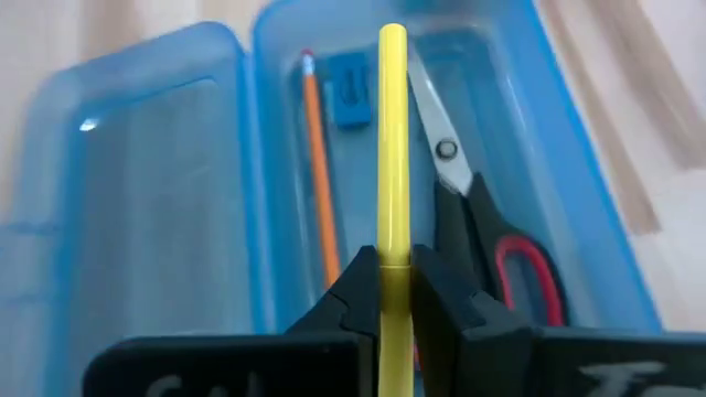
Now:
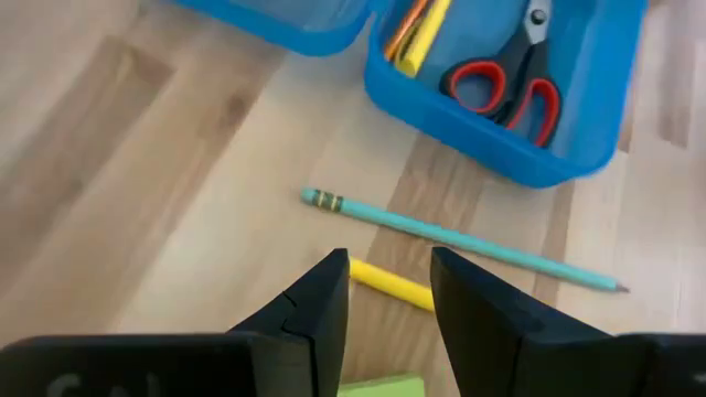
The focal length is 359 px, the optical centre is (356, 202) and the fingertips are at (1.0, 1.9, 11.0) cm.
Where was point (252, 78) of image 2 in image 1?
out of view
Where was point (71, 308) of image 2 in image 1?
out of view
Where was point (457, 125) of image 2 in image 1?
out of view
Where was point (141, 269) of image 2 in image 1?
out of view
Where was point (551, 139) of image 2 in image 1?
[565, 312]
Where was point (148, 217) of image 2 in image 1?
out of view
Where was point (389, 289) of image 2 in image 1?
out of view
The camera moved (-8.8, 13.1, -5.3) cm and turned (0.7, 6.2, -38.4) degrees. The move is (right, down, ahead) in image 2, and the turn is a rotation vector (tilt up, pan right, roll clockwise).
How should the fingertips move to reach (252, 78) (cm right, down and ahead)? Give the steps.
Same point in image 1: out of view, so can't triangulate
Estimated depth ≈ 20.1 cm
Right of the camera = (x - centre x) · depth / focal length = (252 - 356) · 20.1 / 359 = -5.8 cm
Down from the camera = (y - centre y) · depth / focal length = (78 - 202) · 20.1 / 359 = -6.9 cm
From the fingertips = (right, down, depth) - fingertips = (-5.8, -6.9, 20.1) - (1.0, 1.9, 11.0) = (-6.8, -8.8, 9.1) cm
Between the fingers? no
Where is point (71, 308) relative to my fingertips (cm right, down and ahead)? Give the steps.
Same point in image 1: out of view, so can't triangulate
Estimated depth ≈ 15.5 cm
Right of the camera ≈ -12.5 cm
Down from the camera ≈ 4.6 cm
From the fingertips = (right, down, depth) - fingertips = (-12.5, 4.6, 15.5) - (1.0, 1.9, 11.0) = (-13.5, 2.7, 4.5) cm
Between the fingers? no
